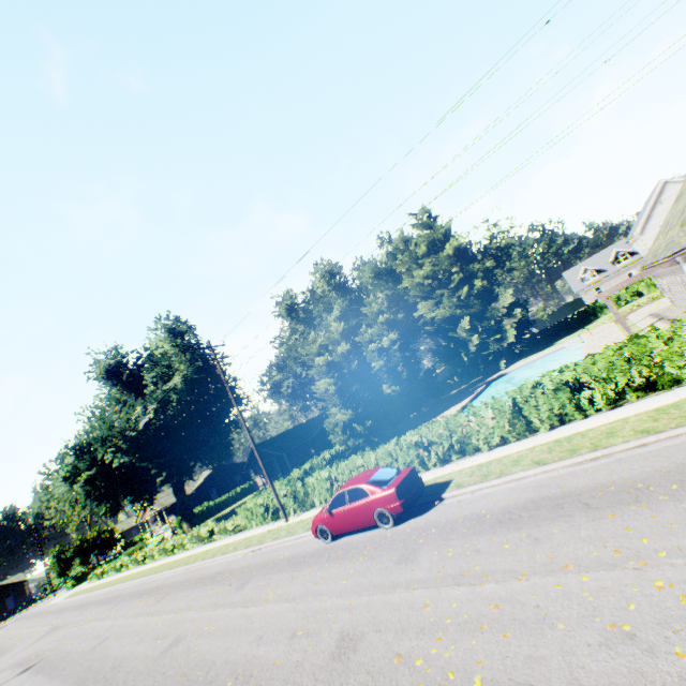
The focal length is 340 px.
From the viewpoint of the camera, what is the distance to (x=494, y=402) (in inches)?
515

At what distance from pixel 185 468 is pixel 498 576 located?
3588 centimetres

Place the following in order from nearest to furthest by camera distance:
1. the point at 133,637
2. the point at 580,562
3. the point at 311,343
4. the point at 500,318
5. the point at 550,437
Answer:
the point at 580,562, the point at 550,437, the point at 133,637, the point at 311,343, the point at 500,318

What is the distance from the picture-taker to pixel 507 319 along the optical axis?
140 feet

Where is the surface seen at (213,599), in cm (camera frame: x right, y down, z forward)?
(-497, 988, 1320)

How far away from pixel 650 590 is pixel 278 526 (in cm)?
1850

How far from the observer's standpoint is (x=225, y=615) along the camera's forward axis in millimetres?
11039

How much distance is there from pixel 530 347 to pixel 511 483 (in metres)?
45.8

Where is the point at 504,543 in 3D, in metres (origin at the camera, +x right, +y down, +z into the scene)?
(3.35, 4.17, 7.12)

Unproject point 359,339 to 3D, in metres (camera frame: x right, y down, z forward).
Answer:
(1.97, -0.45, 40.72)

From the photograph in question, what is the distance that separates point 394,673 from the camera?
5305 mm

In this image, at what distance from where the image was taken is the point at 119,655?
12.5m

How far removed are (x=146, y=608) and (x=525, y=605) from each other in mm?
19853

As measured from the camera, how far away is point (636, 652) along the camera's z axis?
3.86 meters

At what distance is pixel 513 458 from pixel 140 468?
34415 mm

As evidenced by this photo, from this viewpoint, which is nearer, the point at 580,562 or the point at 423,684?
the point at 423,684

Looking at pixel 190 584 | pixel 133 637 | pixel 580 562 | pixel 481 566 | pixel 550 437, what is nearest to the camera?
pixel 580 562

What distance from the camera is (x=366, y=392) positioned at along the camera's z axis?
35500mm

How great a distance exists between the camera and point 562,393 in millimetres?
11766

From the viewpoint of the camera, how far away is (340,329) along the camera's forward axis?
3681 cm

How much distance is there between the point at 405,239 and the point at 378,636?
48.2m

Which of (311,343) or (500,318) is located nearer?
(311,343)

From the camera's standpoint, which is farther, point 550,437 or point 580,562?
point 550,437
